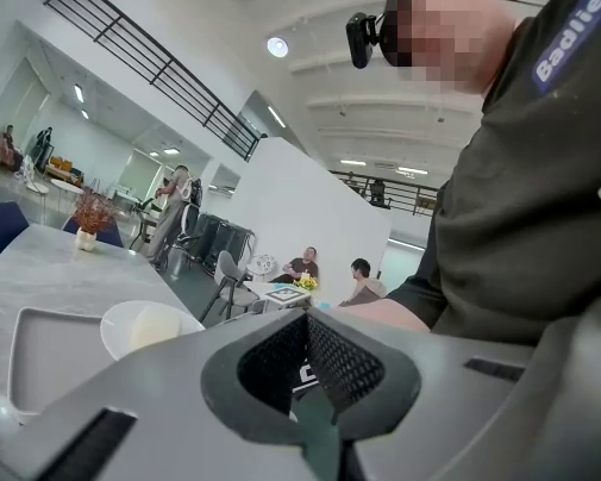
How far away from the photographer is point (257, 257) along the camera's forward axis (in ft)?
10.992

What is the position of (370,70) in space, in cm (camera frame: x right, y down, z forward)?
(177.3, -418.7, 314.1)

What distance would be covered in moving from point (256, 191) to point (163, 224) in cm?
223.4

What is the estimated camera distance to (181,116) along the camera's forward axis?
9.170ft

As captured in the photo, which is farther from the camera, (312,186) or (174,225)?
(312,186)

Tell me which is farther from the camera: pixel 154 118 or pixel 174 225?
pixel 154 118

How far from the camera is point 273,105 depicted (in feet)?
14.243

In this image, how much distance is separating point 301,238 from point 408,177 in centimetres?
568.0

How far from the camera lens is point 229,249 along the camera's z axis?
3055mm

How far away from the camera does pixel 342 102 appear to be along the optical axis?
14.221ft

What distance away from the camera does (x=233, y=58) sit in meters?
3.022

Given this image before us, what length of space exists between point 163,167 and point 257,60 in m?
4.681

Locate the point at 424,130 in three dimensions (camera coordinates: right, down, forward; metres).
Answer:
(3.623, -3.110, 3.984)

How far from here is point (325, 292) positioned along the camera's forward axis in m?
2.847

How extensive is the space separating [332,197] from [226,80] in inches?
154.48

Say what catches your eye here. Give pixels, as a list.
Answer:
- black railing (145, 61)

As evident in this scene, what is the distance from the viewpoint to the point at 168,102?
2483 millimetres

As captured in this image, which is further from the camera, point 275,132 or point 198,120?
point 275,132
